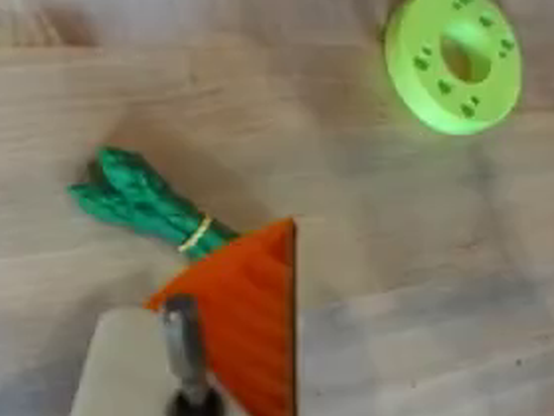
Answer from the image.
depth to the point at (315, 300):
383 mm
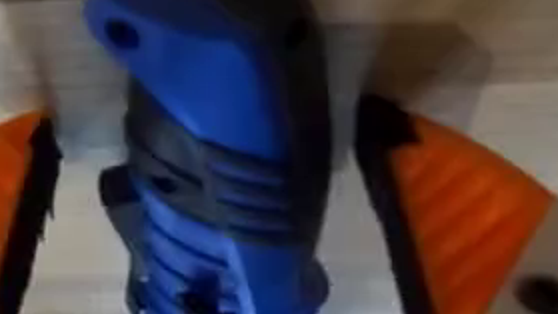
depth to the blue screwdriver at (215, 255):
188 mm
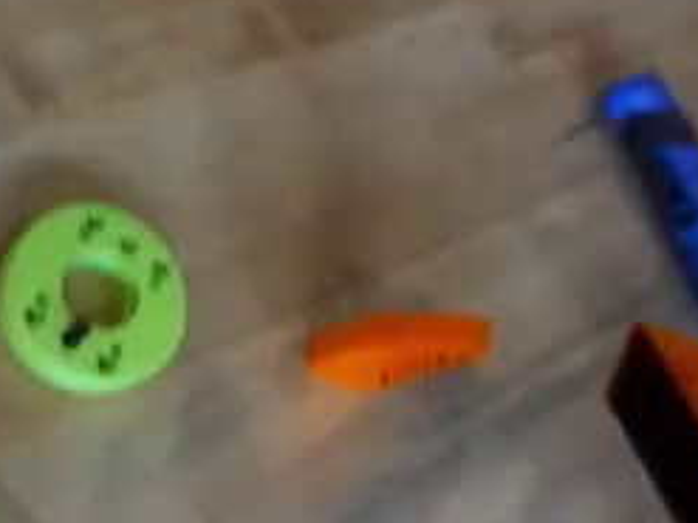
depth to the point at (637, 139):
773 mm
